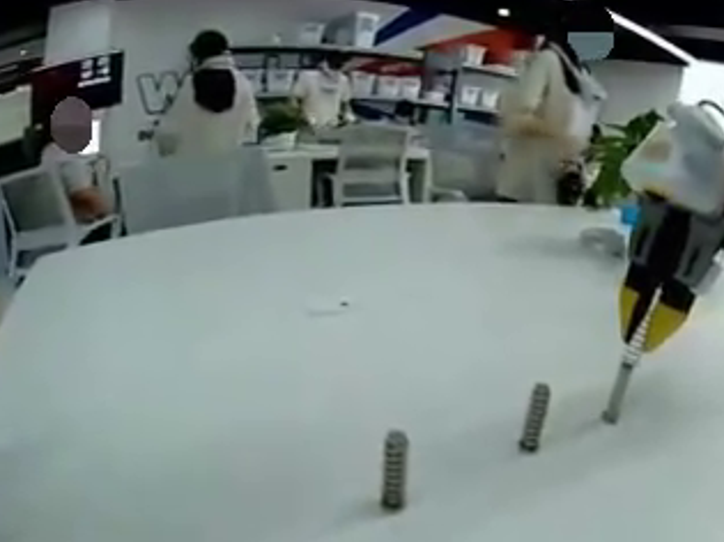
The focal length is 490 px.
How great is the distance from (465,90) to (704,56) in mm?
3091

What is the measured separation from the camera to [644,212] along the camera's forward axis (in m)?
0.36

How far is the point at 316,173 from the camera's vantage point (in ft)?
10.70

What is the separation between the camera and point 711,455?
326mm

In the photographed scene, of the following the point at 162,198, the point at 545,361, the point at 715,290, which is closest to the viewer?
the point at 545,361

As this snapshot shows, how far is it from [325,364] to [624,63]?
6.83 meters

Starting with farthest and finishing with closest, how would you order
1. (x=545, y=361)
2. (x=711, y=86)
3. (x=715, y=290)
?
(x=711, y=86)
(x=715, y=290)
(x=545, y=361)

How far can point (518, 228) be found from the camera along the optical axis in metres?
1.13

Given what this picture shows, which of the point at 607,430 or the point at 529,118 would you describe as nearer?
the point at 607,430

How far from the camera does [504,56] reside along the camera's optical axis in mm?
5714

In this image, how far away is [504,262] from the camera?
2.766 ft

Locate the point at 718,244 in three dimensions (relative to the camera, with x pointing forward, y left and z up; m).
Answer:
(0.298, -0.263, 0.036)

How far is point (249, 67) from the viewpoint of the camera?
5.27m

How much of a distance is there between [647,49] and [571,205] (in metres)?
5.25

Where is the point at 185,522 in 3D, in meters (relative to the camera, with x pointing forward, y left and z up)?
(0.276, 0.125, -0.154)

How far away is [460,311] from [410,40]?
5.81 m

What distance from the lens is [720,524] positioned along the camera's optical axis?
0.25 meters

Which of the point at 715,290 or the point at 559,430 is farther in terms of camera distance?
the point at 715,290

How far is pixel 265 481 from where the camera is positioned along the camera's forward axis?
12.43 inches

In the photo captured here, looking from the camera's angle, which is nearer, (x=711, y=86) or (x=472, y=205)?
(x=472, y=205)

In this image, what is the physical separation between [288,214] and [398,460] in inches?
37.88

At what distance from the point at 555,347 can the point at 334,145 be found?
3049mm

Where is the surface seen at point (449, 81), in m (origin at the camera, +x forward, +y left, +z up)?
(4.232, -0.704, 1.786)
